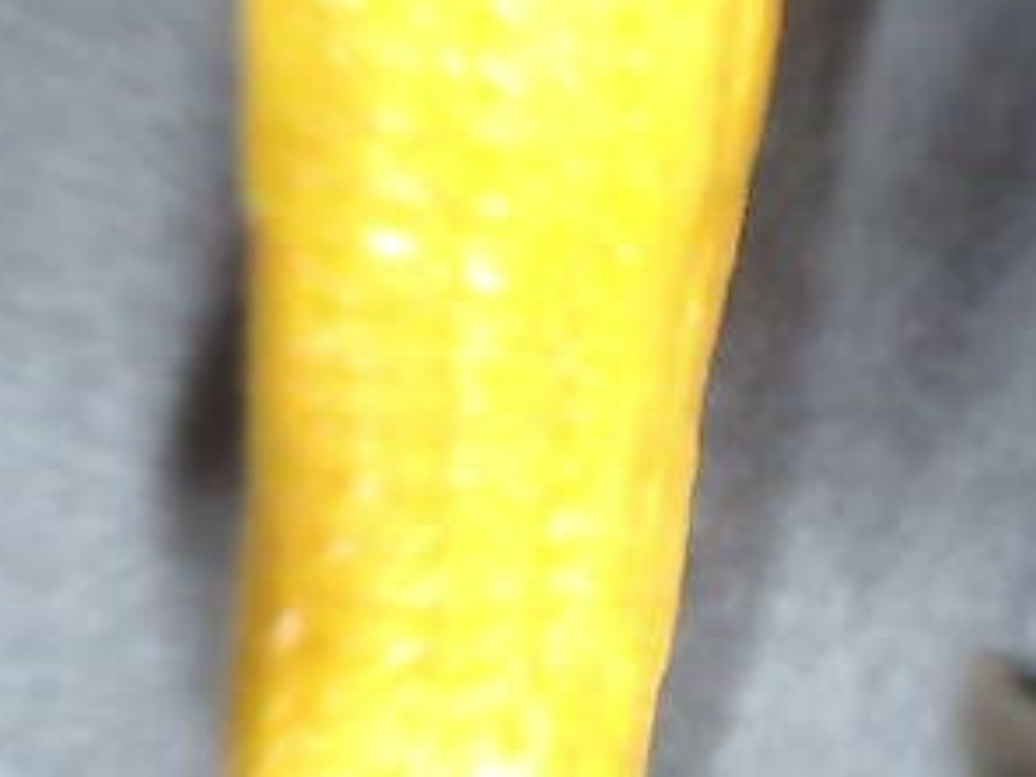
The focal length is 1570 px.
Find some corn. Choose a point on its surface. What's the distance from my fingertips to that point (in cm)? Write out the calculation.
Where the fingertips would meet: pixel (492, 759), depth ~ 12.3 cm
Corn: pixel (505, 320), depth ~ 11.5 cm
Ahead = object depth - fingertip depth = 11.5 - 12.3 = -0.8 cm
Right of the fingertips ~ 0.1 cm
Down from the fingertips ~ -3.4 cm
Straight-line distance = sqrt(ahead**2 + right**2 + down**2) = sqrt((-0.8)**2 + 0.1**2 + (-3.4)**2) = 3.5 cm
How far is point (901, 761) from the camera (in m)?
0.154
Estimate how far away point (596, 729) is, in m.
0.125
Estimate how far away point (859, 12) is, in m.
0.143
